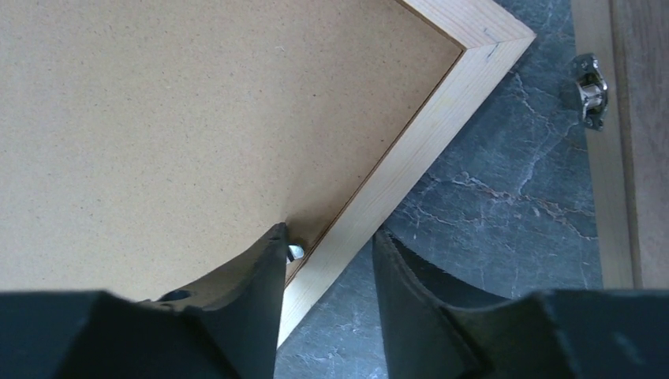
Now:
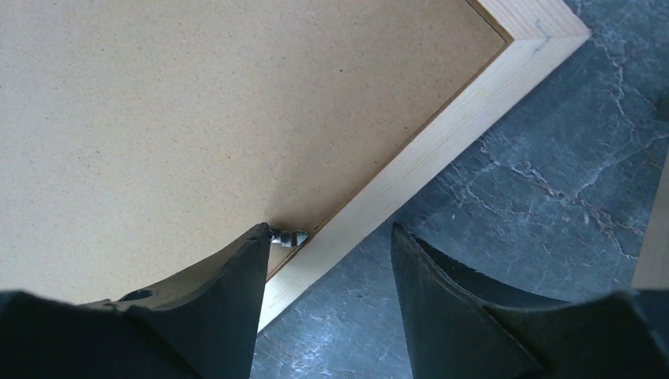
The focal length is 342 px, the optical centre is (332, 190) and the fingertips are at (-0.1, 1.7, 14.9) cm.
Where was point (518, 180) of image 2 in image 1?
[462, 190]
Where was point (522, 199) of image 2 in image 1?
[472, 207]
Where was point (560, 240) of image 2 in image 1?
[520, 237]
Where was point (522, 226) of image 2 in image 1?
[480, 231]
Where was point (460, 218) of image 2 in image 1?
[421, 237]
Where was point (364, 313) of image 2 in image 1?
[361, 345]
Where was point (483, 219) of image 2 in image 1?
[443, 233]
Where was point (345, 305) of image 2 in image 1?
[342, 342]
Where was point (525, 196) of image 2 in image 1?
[473, 203]
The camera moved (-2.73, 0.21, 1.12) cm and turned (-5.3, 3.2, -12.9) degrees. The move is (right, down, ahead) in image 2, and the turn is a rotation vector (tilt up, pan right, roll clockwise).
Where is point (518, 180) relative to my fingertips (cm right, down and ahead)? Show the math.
Same point in image 1: (462, 190)
Lens distortion: small
With the camera's turn undone = (462, 190) rotated by (5.3, -3.2, 12.9) degrees = (441, 185)
Disparity in x = 441 - 518 = -77 px
Pixels from centre = 441 - 332 = 109 px
Depth = (focal length * move right - pixels from centre * move ahead) / disparity = (342 * (-2.73) - 109 * 1.12) / (-77) = (-933.66 - 122.08) / (-77) = -1055.74 / (-77) = 13.7 cm
Right of the camera = (x - centre x) * depth / focal length = (518 - 332) * 13.7 / 342 = 7.5 cm
Down from the camera = (y - centre y) * depth / focal length = (180 - 190) * 13.7 / 342 = -0.4 cm
Offset = (right, down, depth) - fingertips = (7.5, -0.4, 13.7) - (-0.1, 1.7, 14.9) = (7.6, -2.1, -1.2) cm
If I closed now, would that point be between the fingertips? no
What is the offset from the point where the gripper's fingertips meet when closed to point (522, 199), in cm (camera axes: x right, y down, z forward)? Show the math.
Same point in image 1: (472, 207)
Lens distortion: small
With the camera's turn undone = (472, 207) rotated by (5.3, -3.2, 12.9) degrees = (446, 204)
Disparity in x = 446 - 522 = -76 px
Pixels from centre = 446 - 332 = 114 px
Depth = (focal length * move right - pixels from centre * move ahead) / disparity = (342 * (-2.73) - 114 * 1.12) / (-76) = (-933.66 - 127.68) / (-76) = -1061.34 / (-76) = 14.0 cm
Right of the camera = (x - centre x) * depth / focal length = (522 - 332) * 14.0 / 342 = 7.8 cm
Down from the camera = (y - centre y) * depth / focal length = (199 - 190) * 14.0 / 342 = 0.4 cm
Offset = (right, down, depth) - fingertips = (7.8, 0.4, 14.0) - (-0.1, 1.7, 14.9) = (7.9, -1.3, -0.9) cm
If I closed now, would that point be between the fingertips? no
